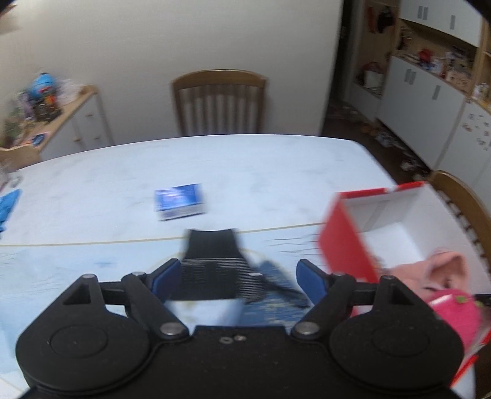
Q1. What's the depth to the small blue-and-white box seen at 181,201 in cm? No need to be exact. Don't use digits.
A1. Thirty-seven centimetres

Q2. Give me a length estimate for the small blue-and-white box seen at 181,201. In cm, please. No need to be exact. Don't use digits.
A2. Eight centimetres

